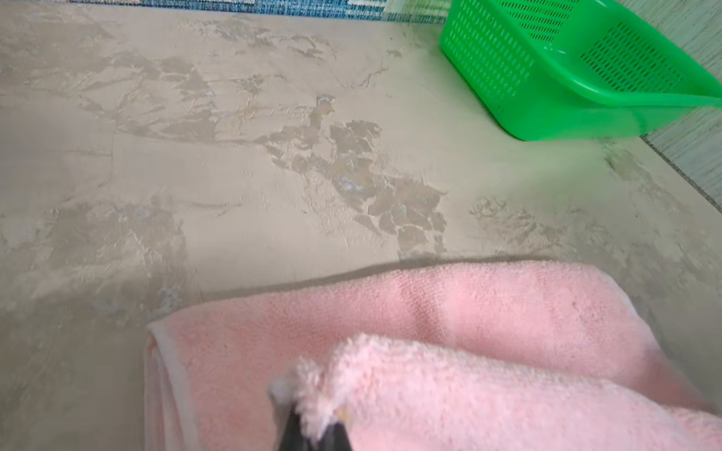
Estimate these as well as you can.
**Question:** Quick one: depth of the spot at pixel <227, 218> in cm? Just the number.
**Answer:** 24.4

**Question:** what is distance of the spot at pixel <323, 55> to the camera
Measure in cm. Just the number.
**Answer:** 39.1

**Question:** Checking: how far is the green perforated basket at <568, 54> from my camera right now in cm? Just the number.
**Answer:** 65.9

